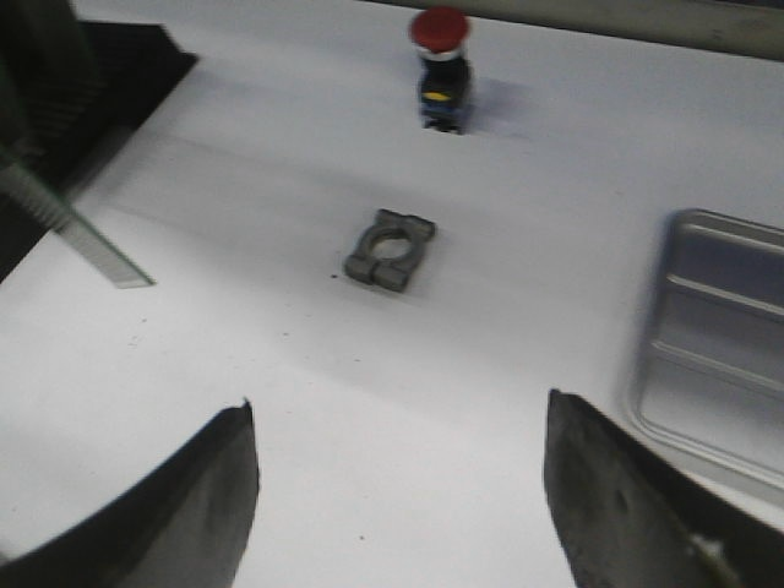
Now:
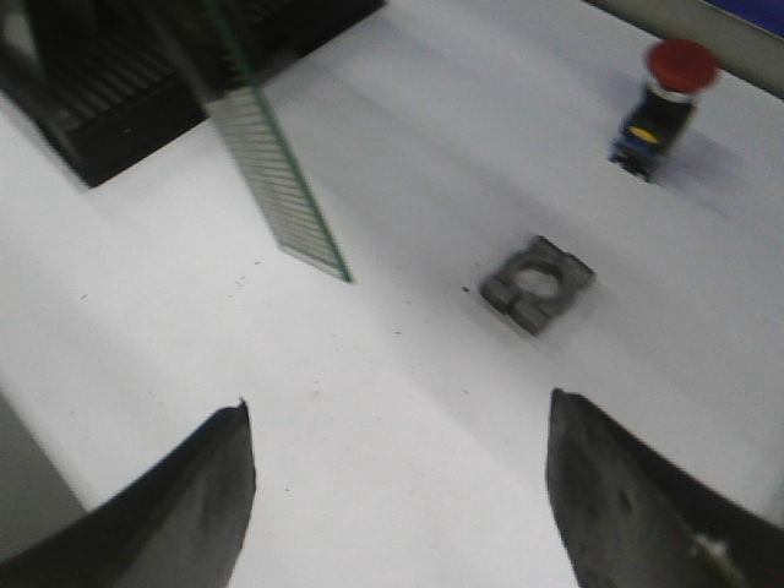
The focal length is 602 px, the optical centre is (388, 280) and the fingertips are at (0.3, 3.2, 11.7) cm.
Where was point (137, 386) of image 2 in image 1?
[68, 465]
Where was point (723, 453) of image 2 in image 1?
[588, 332]
